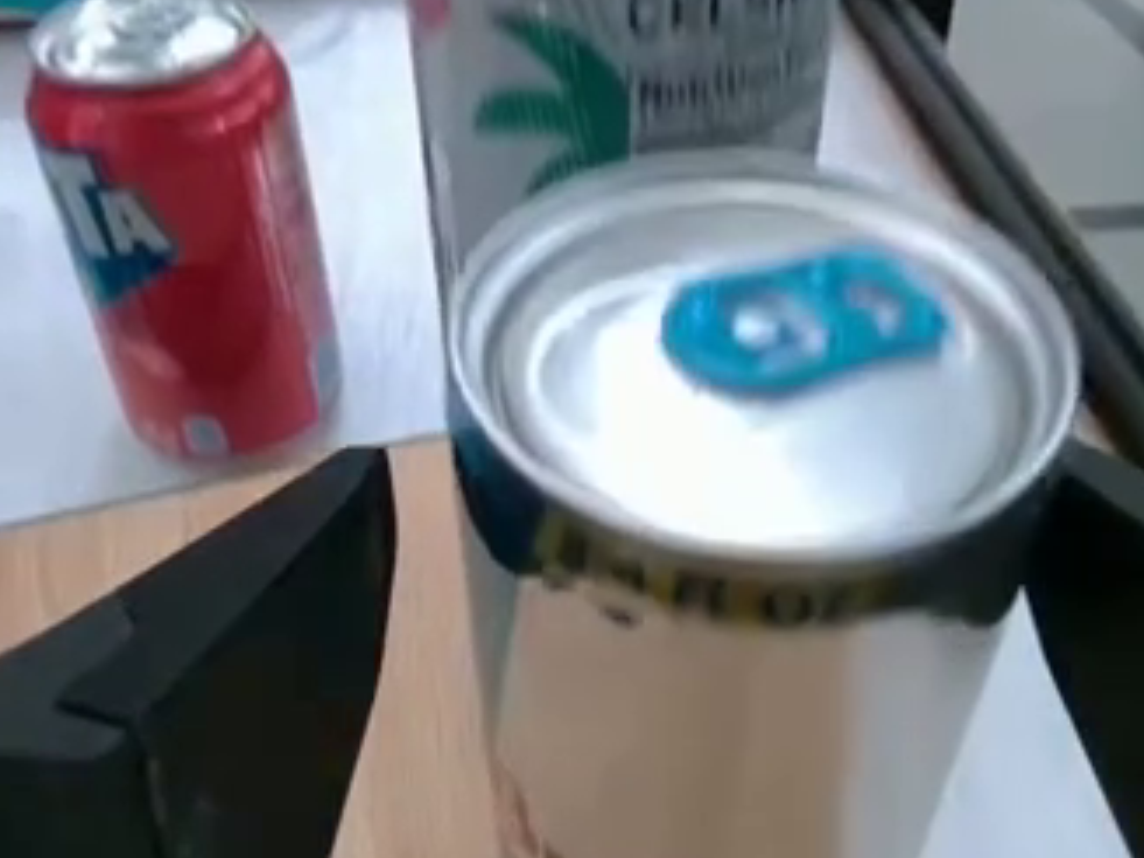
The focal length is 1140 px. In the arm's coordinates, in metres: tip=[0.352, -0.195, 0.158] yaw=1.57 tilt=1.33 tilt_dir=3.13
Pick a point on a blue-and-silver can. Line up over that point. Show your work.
Blue-and-silver can: at (757, 534)
Where the gripper would land: (697, 514)
Gap right in the picture ≈ 0.001 m
Gap up in the picture ≈ -0.023 m
Picture right, in the arm's axes = (cos(yaw), sin(yaw)) = (cos(1.57), sin(1.57)) = (0.001, 1.000)
Picture up, in the arm's axes = (-sin(yaw), cos(yaw)) = (-1.000, 0.001)
Move = gap right × picture right + gap up × picture up = 0.001 × (0.001, 1.000) + (-0.023) × (-1.000, 0.001) = (0.023, 0.001) m
Goal = tip + move = (0.352, -0.195) + (0.023, 0.001) = (0.375, -0.194) m
Length of the move = √(0.023² + 0.001²) = 0.023 m
Lined up before the move (within 0.02 m)? 0.023 ≥ 0.02, so no
